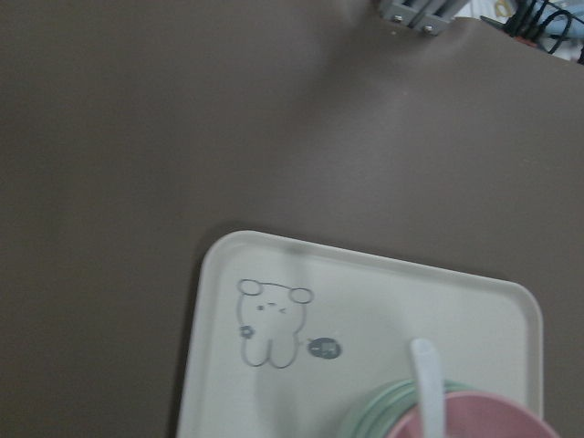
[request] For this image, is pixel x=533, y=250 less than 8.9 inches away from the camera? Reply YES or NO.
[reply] NO
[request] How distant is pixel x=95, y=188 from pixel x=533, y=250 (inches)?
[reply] 15.5 inches
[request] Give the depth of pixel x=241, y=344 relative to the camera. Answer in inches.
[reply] 12.4 inches
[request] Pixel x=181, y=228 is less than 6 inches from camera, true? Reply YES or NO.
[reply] NO
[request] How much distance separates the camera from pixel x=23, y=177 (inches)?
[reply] 11.5 inches
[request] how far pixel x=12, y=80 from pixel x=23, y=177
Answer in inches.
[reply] 2.8 inches
